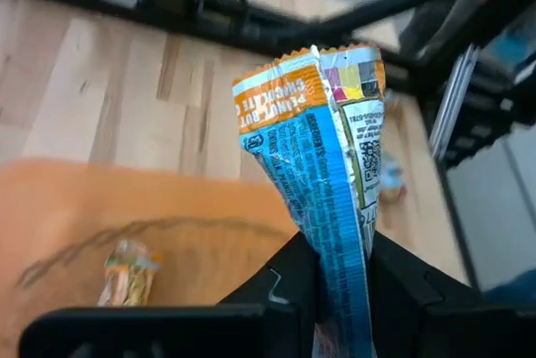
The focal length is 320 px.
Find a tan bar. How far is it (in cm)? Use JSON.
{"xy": [128, 275], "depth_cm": 22.2}
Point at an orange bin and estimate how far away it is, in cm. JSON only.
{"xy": [188, 250], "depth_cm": 26.7}
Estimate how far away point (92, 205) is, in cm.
25.4
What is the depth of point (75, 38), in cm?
31.1
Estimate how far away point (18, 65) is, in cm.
27.9
